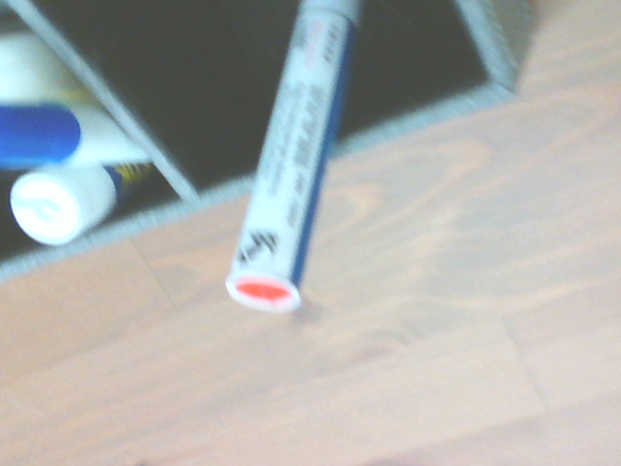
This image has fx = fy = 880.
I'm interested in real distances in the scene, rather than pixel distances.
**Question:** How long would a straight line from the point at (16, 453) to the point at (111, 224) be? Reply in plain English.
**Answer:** Somewhere around 23.2 centimetres.

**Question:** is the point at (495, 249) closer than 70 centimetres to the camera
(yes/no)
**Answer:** yes

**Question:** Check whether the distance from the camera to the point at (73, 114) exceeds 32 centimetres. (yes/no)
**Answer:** no

